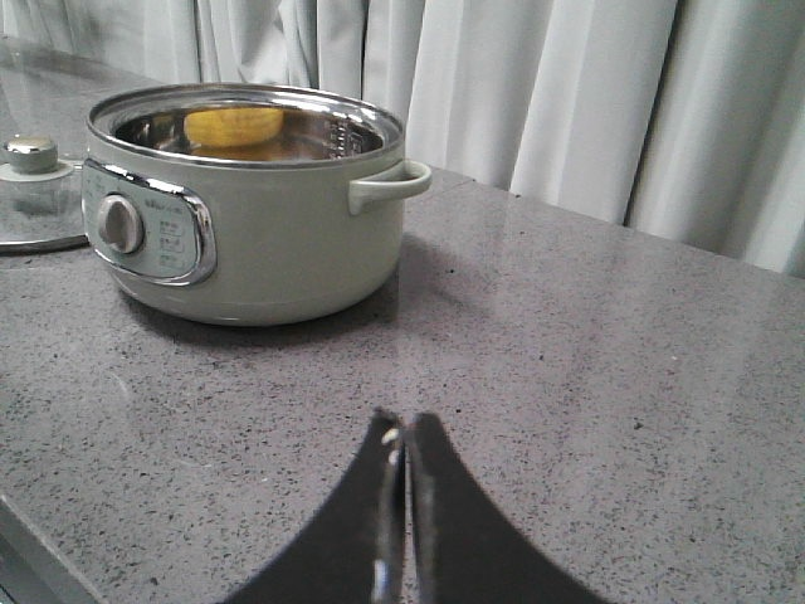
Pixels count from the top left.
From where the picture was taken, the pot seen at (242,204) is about 39 centimeters away.
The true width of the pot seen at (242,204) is 23 centimeters.
